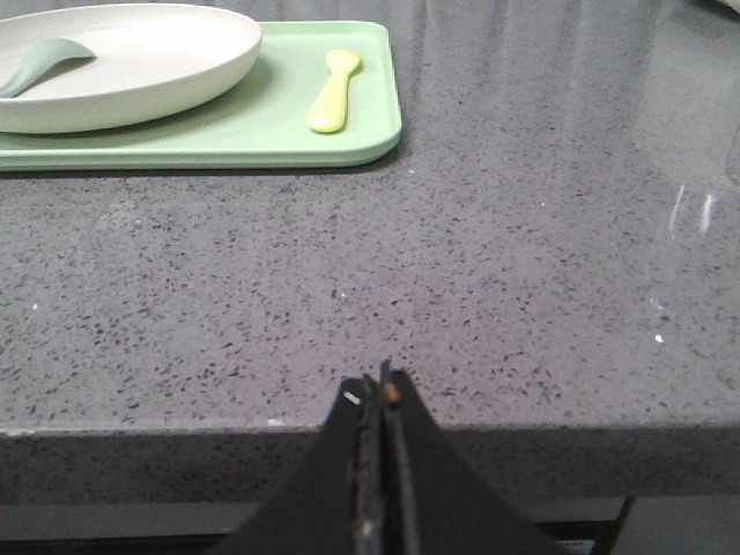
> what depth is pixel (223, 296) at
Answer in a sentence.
Relative to the camera, pixel (223, 296) sits at a depth of 217 millimetres.
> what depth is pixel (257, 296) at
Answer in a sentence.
Relative to the camera, pixel (257, 296) sits at a depth of 217 millimetres.
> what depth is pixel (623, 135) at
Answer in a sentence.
Relative to the camera, pixel (623, 135) sits at a depth of 332 millimetres.
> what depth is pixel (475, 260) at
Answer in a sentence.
Relative to the camera, pixel (475, 260) sits at a depth of 234 millimetres.
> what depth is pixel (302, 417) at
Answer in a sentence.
Relative to the camera, pixel (302, 417) sits at a depth of 170 millimetres.
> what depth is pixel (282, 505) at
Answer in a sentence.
Relative to the camera, pixel (282, 505) sits at a depth of 71 millimetres.
